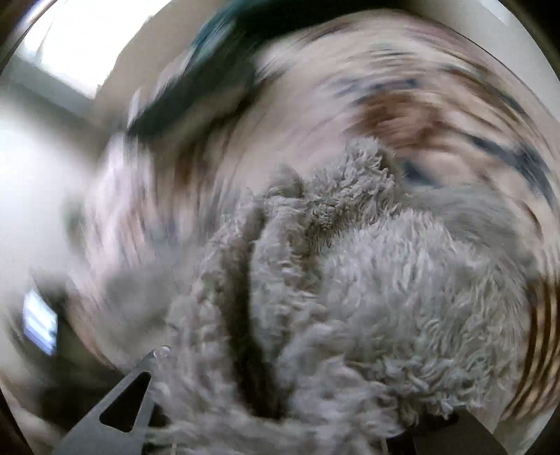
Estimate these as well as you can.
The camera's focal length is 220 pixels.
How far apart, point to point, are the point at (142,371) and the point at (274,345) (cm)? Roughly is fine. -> Just about 6 cm.
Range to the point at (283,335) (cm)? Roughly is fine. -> That's 6 cm.
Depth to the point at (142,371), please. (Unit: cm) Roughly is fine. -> Its depth is about 6 cm.
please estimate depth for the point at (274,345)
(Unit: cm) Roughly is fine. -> Its depth is about 6 cm.
